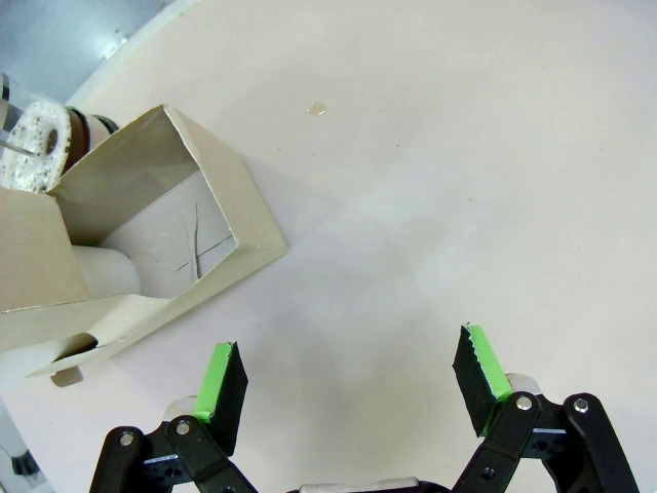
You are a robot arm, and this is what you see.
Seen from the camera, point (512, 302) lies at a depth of 8.9in.
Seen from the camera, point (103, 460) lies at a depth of 2.9in.
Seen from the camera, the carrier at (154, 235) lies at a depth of 10.2in.
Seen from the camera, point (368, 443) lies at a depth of 9.1in.
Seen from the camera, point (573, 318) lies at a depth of 8.6in.
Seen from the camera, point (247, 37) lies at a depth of 10.2in.
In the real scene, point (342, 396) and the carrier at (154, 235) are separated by 7.0in, point to point.
